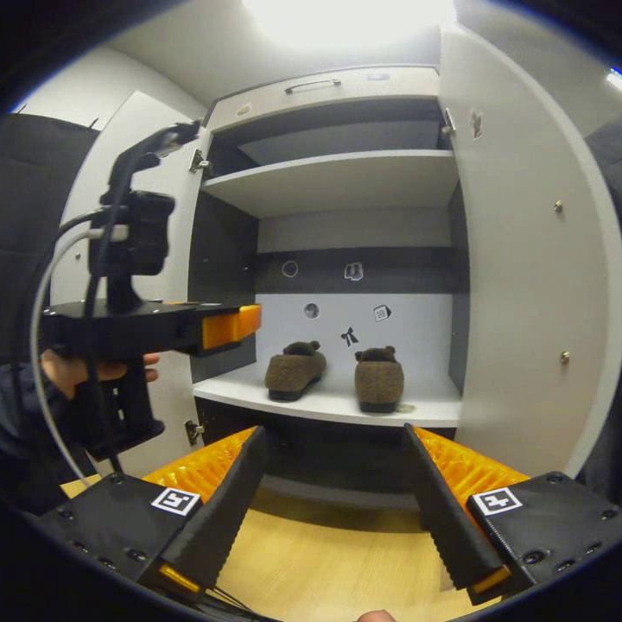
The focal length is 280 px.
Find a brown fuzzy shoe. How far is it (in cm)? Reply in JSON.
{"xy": [378, 374], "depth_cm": 38.6}
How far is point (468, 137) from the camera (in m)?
0.25
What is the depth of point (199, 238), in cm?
47.4
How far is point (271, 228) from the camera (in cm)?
69.0
